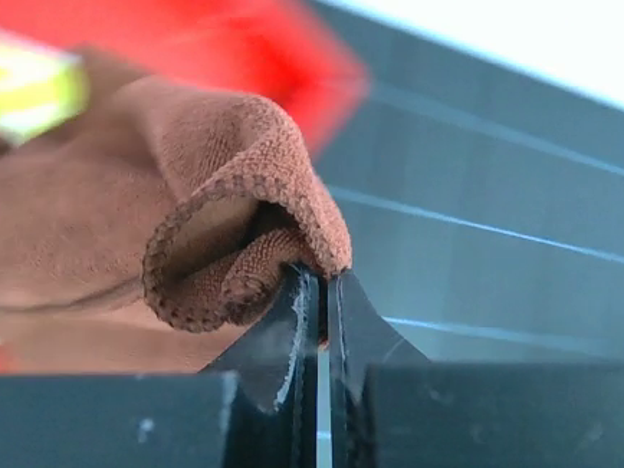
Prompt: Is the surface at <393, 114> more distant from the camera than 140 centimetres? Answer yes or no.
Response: no

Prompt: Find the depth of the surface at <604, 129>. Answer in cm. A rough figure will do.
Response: 70 centimetres

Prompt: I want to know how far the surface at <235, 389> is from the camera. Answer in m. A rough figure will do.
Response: 0.03 metres

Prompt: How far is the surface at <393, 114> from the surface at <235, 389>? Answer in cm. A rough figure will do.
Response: 56 centimetres

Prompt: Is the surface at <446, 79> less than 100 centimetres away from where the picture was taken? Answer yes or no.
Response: yes

